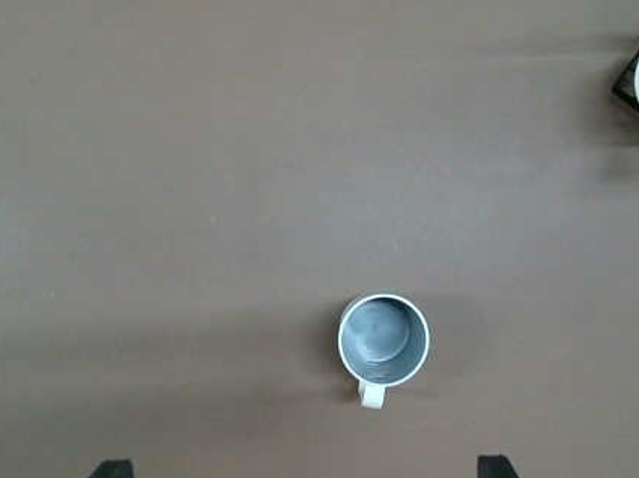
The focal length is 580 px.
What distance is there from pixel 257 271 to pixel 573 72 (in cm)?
39.4

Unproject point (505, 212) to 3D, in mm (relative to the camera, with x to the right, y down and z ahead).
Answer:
(197, -28, 606)

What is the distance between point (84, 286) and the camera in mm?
615

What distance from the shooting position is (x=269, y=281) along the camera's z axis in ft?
2.00

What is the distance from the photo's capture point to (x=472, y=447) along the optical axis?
60.0 cm

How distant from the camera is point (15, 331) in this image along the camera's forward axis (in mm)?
615

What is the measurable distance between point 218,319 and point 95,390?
0.15 meters

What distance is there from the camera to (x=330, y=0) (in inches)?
24.30

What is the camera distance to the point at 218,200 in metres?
0.61

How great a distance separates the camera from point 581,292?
1.972ft

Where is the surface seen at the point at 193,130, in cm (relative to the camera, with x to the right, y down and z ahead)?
(-13.1, -11.3, 61.7)

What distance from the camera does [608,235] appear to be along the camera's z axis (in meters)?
0.60

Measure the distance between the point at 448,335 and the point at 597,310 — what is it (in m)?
0.16

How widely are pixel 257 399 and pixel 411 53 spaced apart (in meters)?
0.40

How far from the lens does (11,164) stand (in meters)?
0.62

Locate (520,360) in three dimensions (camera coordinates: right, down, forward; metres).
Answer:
(0.213, 0.128, 0.601)

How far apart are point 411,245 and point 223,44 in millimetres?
289

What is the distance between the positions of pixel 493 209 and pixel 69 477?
0.53m
